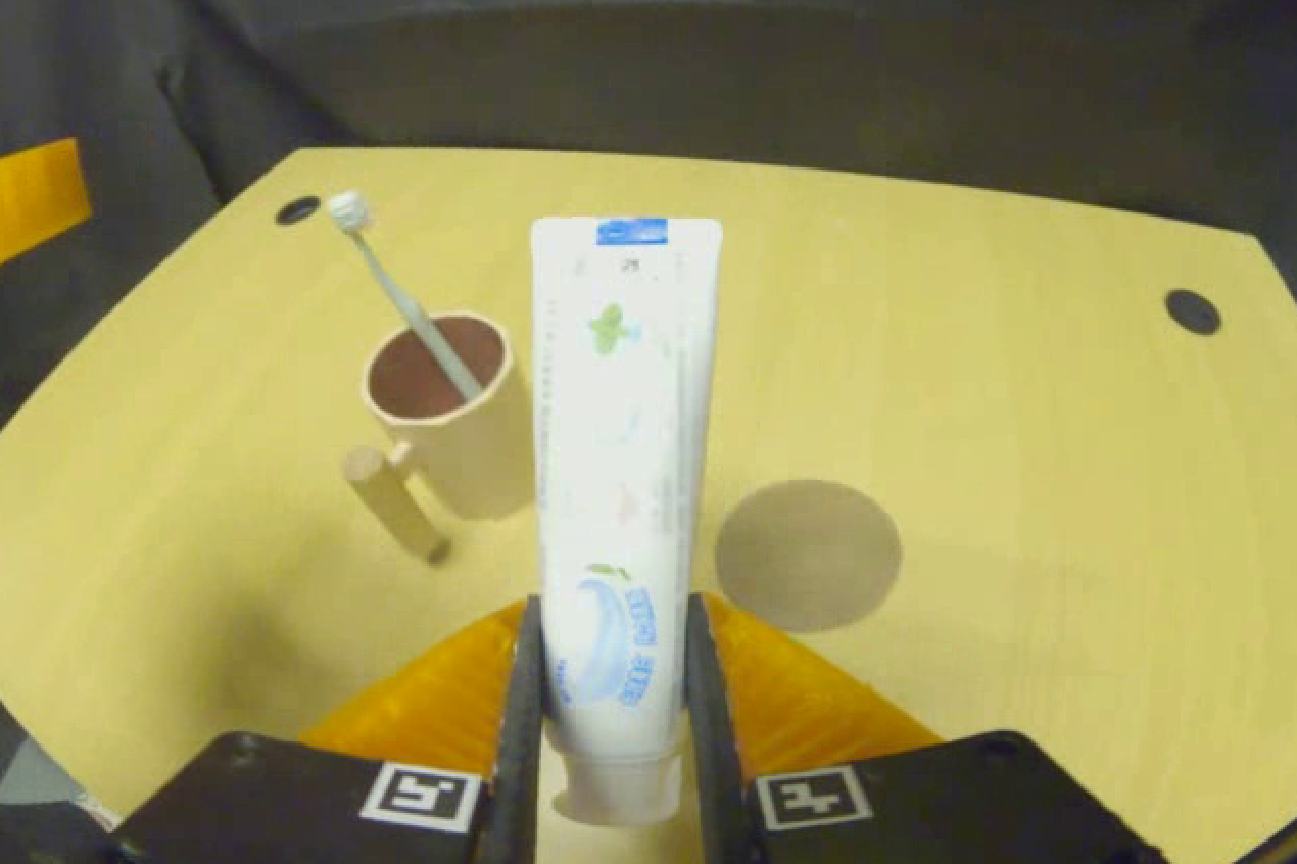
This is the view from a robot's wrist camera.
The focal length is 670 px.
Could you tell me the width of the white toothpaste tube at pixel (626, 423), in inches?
1.1 in.

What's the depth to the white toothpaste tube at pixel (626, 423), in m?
0.113 m.

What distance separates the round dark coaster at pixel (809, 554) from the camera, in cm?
32.3 cm.

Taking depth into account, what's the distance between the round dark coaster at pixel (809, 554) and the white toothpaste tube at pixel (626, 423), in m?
0.252 m.

